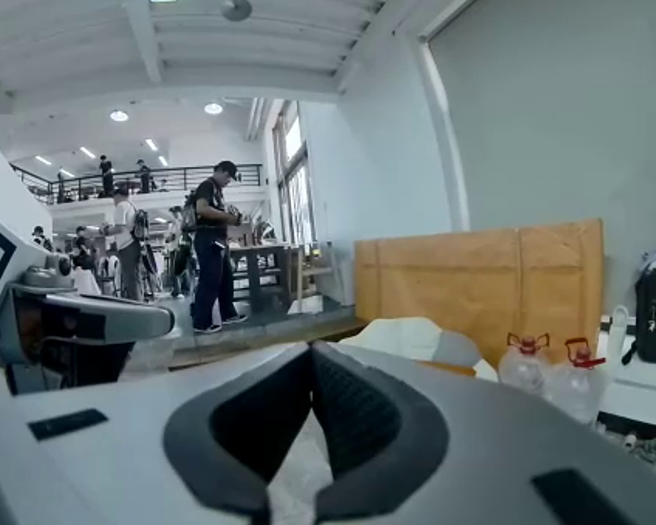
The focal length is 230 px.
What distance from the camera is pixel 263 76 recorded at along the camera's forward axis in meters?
1.835

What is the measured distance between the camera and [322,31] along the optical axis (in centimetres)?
147.3

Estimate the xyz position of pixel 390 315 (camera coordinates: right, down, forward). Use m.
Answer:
(0.544, 0.462, 2.016)

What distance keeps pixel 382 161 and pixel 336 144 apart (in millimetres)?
944

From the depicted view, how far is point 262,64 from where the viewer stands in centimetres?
177.8

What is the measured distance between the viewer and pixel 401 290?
6.195 feet

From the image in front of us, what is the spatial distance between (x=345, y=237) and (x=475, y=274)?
1.661 m

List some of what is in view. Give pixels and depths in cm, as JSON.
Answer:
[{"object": "seat", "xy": [413, 336], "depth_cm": 127.7}]

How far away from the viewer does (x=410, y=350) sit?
1.237 metres

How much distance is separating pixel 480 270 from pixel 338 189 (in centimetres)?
193.7

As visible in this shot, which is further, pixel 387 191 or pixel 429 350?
pixel 387 191

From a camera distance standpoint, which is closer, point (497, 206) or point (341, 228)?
point (497, 206)

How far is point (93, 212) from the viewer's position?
176.94 inches

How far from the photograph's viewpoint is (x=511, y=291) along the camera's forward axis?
1.089 m

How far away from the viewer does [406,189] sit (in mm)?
1746

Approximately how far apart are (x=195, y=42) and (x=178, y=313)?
2.934 m

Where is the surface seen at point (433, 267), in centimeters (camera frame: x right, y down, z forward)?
(73.2, 4.2, 156.1)

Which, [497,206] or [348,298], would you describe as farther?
[348,298]
